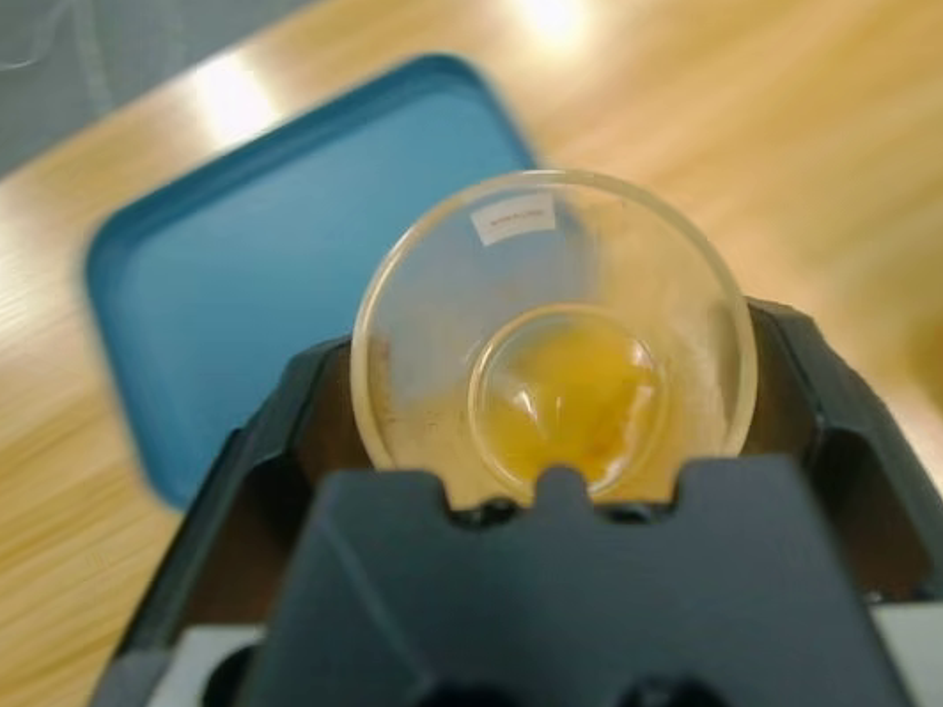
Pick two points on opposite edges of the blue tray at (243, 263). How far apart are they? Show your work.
True size ≈ 23.7 cm
Edges: (119, 389), (458, 59)
Size in pixels = √((458 - 119)² + (389 - 59)²) = 473 px
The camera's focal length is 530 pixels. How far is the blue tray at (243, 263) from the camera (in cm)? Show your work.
Distance from the camera = focal length × true size / size in pixels = 530 × 23.7 / 473 = 26.6 cm
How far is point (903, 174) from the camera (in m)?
0.252
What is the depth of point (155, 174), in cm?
28.3
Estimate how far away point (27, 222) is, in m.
0.285
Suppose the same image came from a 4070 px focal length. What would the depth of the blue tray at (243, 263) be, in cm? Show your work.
Distance from the camera = focal length × true size / size in pixels = 4070 × 23.7 / 473 = 203.9 cm
